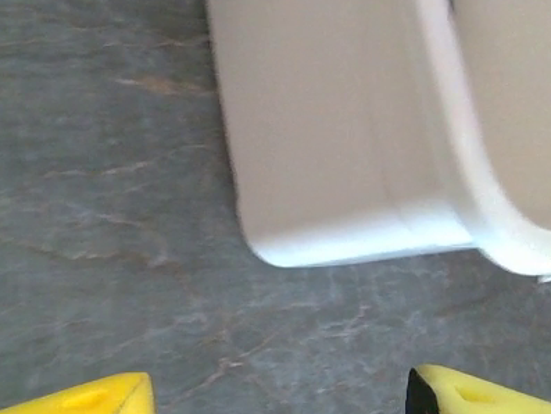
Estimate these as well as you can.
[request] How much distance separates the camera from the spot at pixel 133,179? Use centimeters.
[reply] ~29.6 centimeters
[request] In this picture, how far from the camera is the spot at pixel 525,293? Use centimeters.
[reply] ~45.6 centimeters
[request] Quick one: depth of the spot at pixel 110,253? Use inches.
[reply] ~11.0 inches
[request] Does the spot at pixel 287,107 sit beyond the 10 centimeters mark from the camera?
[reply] yes
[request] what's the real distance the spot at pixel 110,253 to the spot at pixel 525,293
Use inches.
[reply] ~13.6 inches
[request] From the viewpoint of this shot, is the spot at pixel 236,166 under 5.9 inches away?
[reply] no
